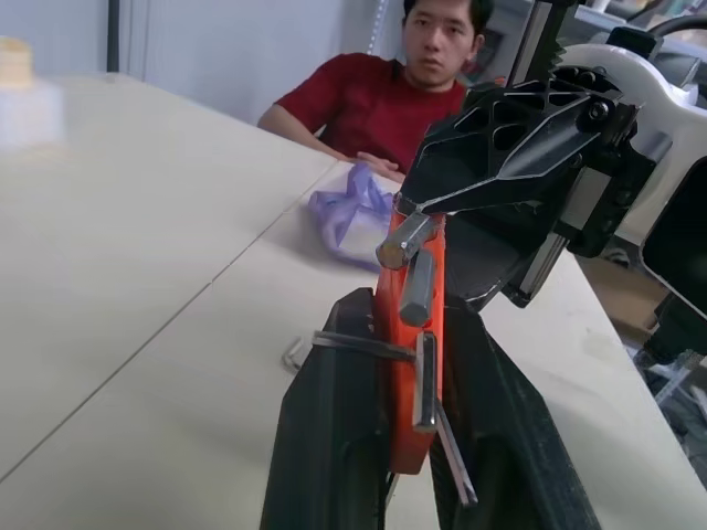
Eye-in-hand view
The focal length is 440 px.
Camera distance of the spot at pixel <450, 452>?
61 mm
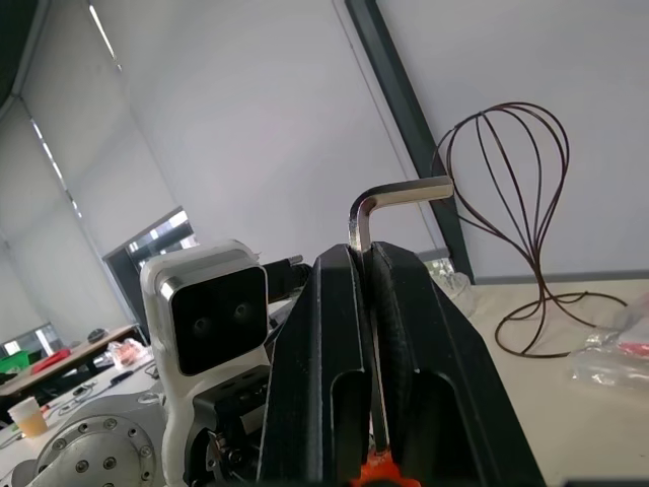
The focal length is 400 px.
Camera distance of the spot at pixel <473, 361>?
63 mm
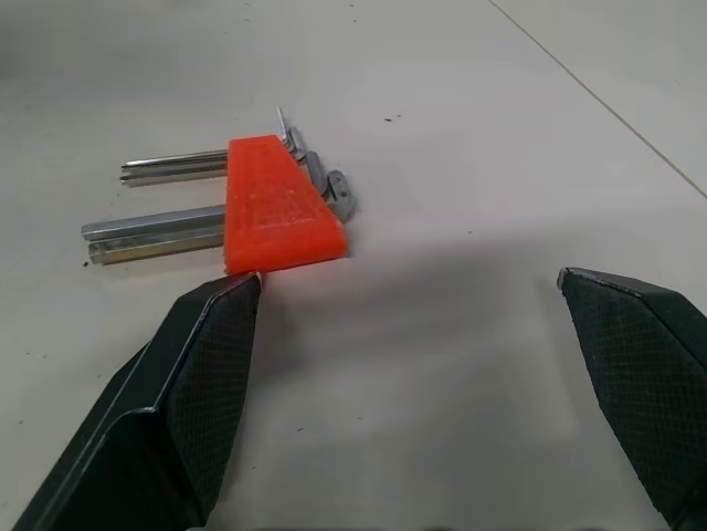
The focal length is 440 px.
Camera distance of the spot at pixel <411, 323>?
104 mm
